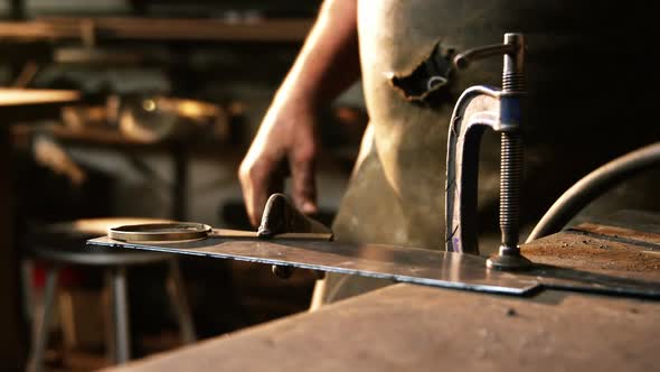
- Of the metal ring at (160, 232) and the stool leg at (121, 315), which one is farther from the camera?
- The stool leg.
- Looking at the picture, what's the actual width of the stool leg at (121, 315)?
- 3 cm.
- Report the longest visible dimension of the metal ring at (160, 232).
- 12 cm.
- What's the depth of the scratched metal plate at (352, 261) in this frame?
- 147 cm.
